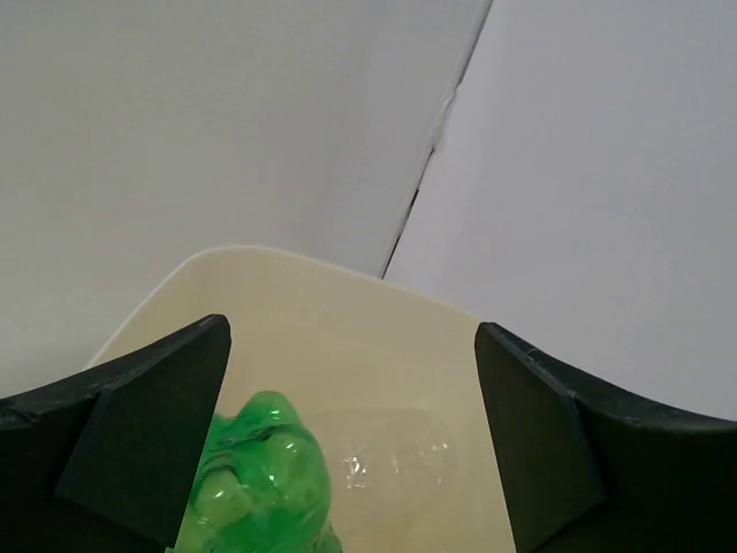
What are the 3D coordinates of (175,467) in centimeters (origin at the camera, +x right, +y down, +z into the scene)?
(-4.8, 4.6, 11.2)

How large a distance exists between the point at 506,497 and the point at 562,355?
0.45 metres

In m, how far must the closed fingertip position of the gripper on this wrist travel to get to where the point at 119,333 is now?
0.10

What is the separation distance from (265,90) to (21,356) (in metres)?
0.31

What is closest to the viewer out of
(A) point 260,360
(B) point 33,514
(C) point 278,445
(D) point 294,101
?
(B) point 33,514

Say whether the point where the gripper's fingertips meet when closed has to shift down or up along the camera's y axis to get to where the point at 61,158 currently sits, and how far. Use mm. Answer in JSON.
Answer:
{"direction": "up", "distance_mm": 103}

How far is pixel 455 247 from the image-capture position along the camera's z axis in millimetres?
600

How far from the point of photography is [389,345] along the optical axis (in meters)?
0.30

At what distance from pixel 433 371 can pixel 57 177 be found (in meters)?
0.30

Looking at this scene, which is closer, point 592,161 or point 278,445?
point 278,445

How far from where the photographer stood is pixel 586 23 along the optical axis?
1.438ft

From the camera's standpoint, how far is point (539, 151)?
497mm

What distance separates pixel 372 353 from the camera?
30.1cm

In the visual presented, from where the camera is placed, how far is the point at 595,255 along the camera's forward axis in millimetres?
476

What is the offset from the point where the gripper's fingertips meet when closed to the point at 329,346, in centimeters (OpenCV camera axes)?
(-2.0, 2.7, 15.4)

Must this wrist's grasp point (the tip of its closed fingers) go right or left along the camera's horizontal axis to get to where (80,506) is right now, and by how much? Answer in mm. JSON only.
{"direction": "left", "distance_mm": 43}

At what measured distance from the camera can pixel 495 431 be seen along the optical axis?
126 mm

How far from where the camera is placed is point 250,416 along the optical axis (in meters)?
0.15

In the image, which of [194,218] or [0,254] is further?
[194,218]

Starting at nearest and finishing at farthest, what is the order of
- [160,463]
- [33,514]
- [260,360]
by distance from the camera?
[33,514] → [160,463] → [260,360]

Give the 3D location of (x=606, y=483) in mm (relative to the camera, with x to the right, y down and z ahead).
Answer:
(36, 30, 67)

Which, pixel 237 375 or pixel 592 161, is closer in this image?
pixel 237 375

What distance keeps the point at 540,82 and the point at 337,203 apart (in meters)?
0.26

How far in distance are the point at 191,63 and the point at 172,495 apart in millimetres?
323

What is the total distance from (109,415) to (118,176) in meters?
0.32

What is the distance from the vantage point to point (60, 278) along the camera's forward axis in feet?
1.20

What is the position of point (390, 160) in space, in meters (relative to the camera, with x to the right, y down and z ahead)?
(0.027, -0.147, 0.554)
